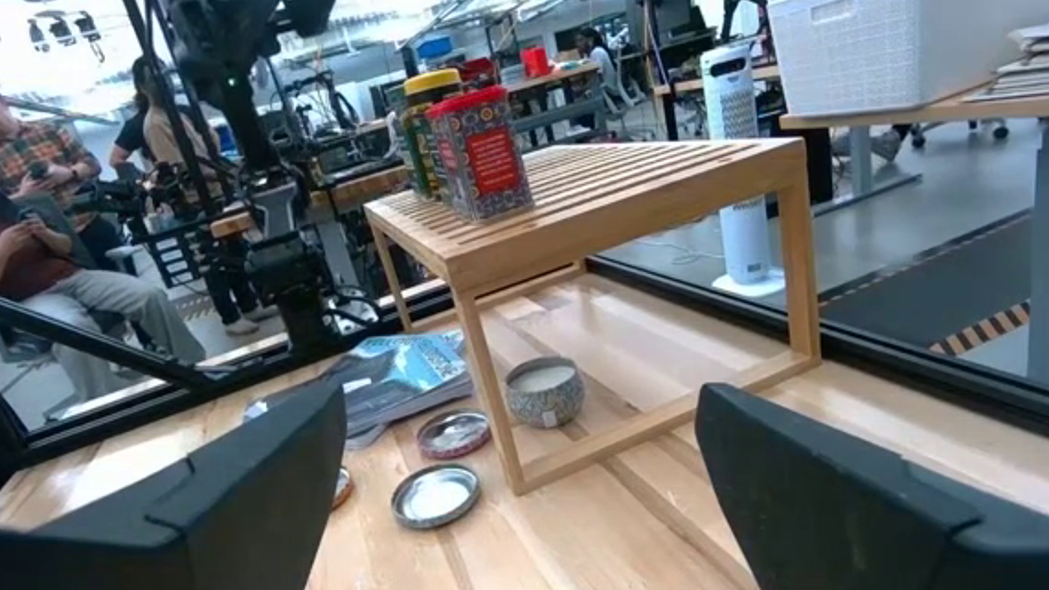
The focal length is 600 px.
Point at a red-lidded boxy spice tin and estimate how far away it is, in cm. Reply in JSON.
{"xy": [469, 120], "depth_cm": 37.6}
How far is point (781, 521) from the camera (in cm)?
8.4
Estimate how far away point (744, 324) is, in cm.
52.3
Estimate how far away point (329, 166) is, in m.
2.38
